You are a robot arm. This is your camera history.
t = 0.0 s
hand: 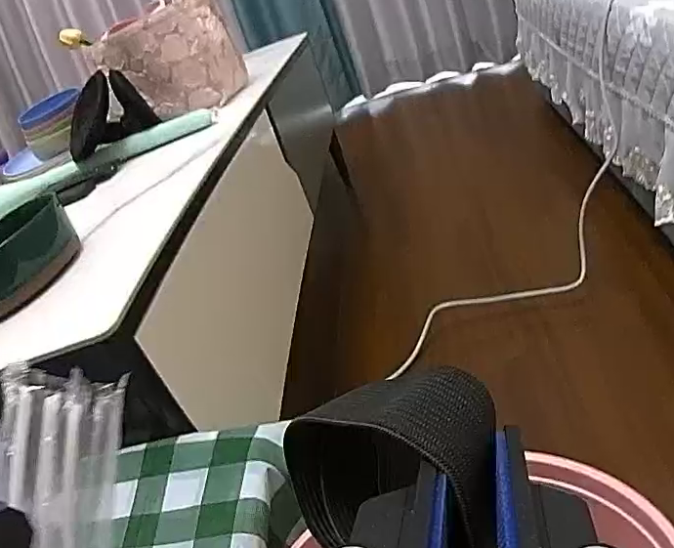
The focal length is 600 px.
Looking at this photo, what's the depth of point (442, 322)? about 0.92 meters
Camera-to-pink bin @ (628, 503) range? about 0.28 meters
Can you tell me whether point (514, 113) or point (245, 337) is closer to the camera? point (245, 337)
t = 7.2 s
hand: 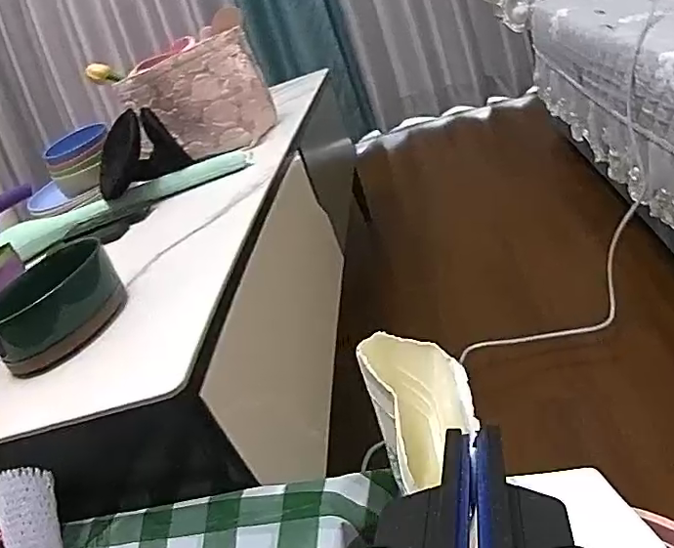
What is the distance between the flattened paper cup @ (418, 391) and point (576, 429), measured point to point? about 0.67 meters
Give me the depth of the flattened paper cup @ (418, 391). about 0.14 meters
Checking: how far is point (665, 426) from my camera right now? about 0.66 meters
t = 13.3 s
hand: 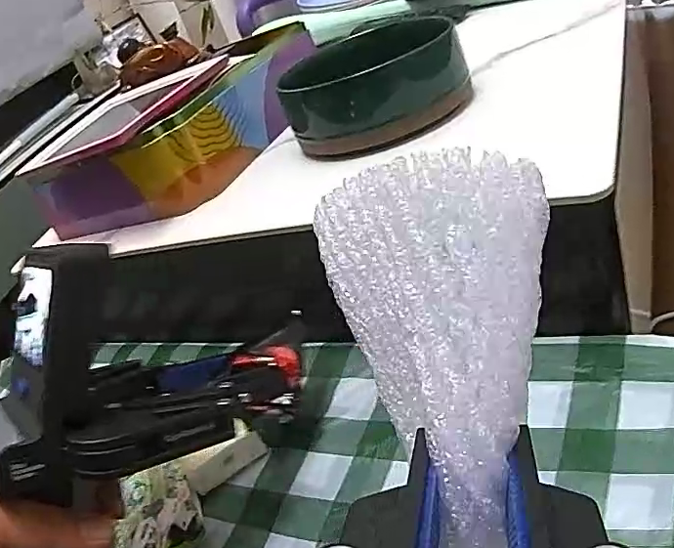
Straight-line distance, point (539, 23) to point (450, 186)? about 0.51 meters
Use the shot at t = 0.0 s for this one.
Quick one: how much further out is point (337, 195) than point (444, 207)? about 0.26 meters
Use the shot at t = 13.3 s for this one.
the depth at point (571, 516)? about 0.08 meters
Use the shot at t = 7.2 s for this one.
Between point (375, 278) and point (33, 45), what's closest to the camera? point (375, 278)
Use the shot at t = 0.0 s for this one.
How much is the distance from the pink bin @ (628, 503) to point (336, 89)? about 2.04 meters
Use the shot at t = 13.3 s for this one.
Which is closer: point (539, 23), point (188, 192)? point (188, 192)
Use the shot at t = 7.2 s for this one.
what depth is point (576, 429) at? about 0.72 meters
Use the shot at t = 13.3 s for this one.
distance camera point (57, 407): about 0.24 meters
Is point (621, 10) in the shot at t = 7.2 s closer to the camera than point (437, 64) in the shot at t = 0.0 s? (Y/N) Y
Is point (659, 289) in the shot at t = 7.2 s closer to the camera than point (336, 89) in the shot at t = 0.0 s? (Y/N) Y
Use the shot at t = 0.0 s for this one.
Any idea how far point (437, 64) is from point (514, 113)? about 0.63 meters
